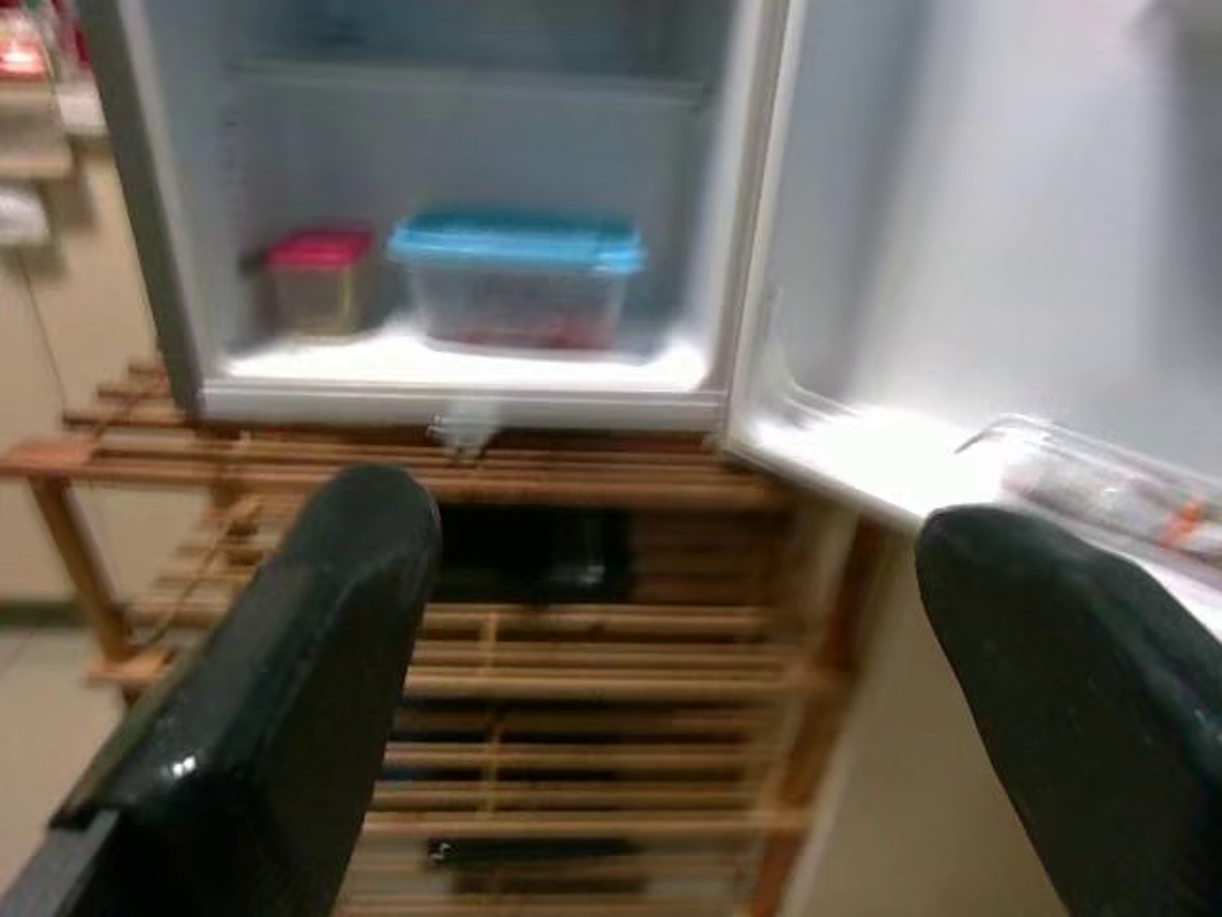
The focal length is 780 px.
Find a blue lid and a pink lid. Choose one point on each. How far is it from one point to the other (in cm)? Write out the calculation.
Blue lid: at (472, 237), depth ≈ 57.7 cm
Pink lid: at (325, 249), depth ≈ 57.8 cm
Gap across the image ≈ 11.1 cm
Depth gap = 57.8 − 57.7 = 0.1 cm
Distance = √(gap across the image² + depth gap²) = √(11.1² + 0.1²) = 11.1 cm
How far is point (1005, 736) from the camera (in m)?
0.09
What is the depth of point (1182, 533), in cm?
32.9
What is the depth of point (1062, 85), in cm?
33.7
